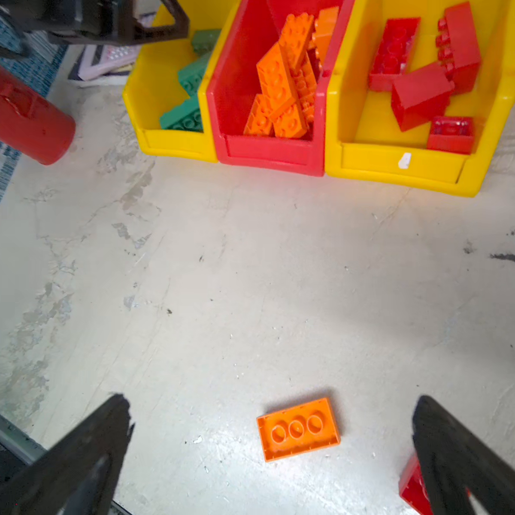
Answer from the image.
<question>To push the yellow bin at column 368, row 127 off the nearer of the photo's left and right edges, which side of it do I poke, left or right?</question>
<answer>Left</answer>
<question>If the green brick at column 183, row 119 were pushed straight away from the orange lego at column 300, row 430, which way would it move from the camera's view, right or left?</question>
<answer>Left</answer>
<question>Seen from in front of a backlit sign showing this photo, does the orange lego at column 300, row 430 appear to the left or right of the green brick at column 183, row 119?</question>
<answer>Right</answer>
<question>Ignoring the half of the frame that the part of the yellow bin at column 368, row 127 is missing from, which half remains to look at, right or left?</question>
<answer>Right</answer>
